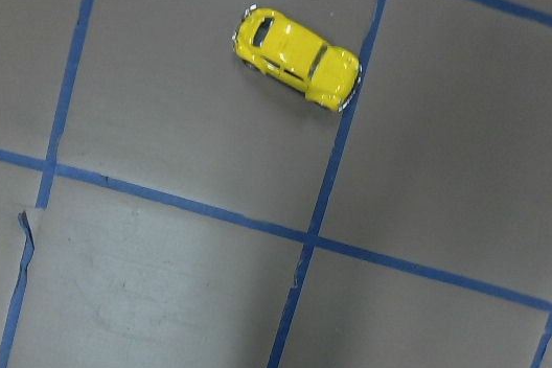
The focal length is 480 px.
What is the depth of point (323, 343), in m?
0.45
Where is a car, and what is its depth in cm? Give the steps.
Position in the image: (274, 45)
Edge pixels: (238, 25), (356, 90)
Size in the image = √((356 - 238)² + (90 - 25)²) = 135 px
Actual size ≈ 11.4 cm
Depth = focal length · actual size / size in the image = 480 · 11.4 / 135 = 40.5 cm
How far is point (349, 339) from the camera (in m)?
0.45
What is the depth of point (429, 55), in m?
0.43
